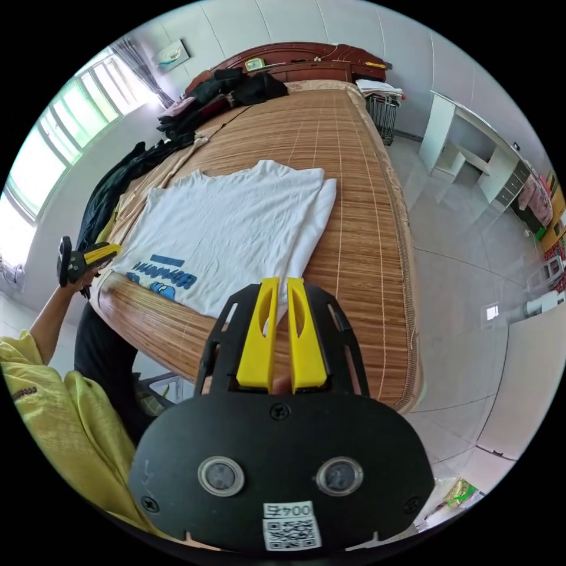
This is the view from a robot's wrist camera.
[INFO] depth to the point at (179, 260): 43.0cm
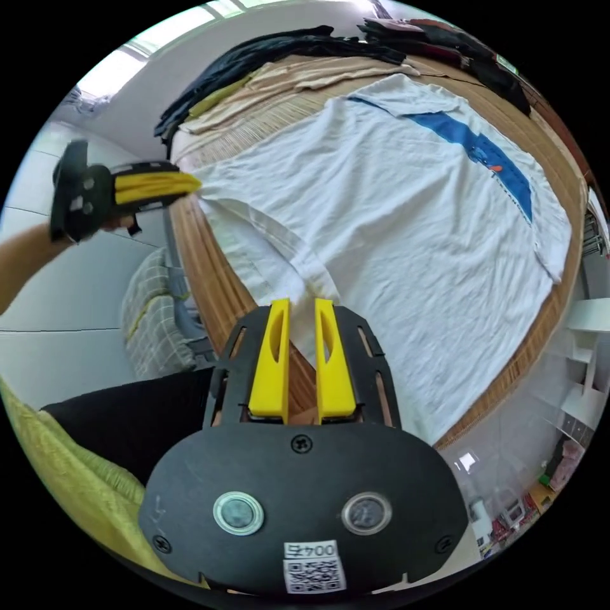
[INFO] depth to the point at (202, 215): 33.6cm
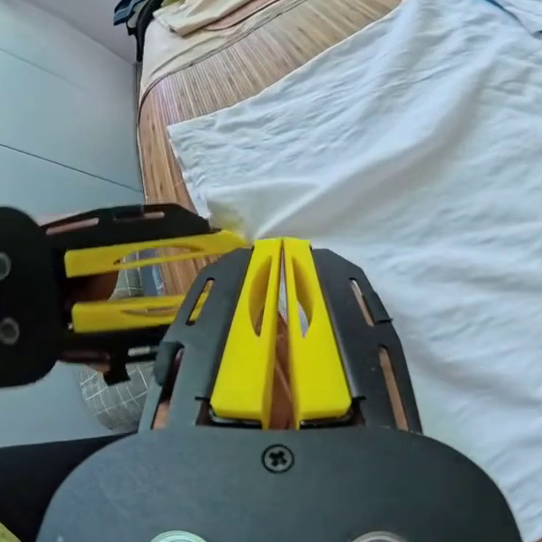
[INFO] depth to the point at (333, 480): 4.4cm
